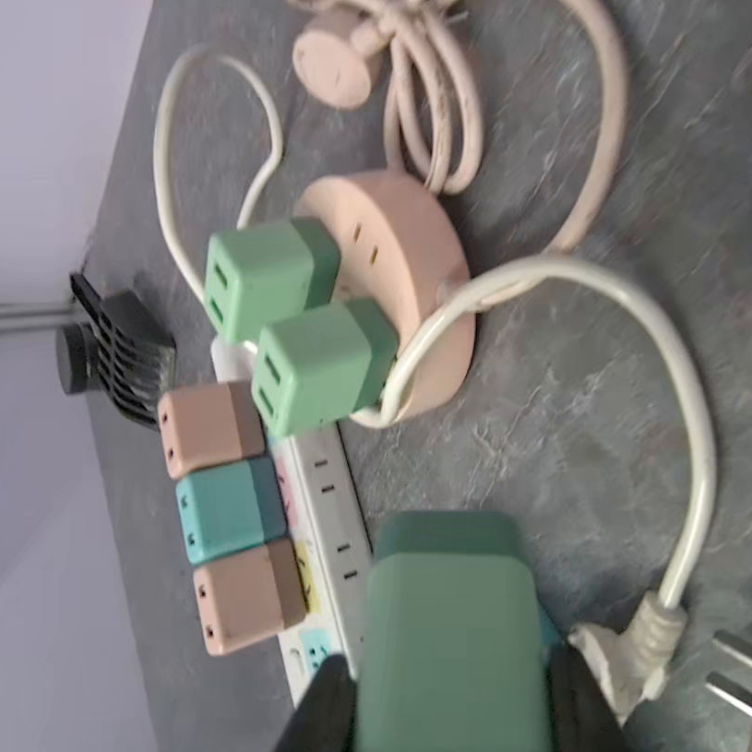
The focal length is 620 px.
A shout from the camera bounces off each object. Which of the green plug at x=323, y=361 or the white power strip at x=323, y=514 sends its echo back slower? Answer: the white power strip
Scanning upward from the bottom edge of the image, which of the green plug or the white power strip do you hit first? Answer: the white power strip
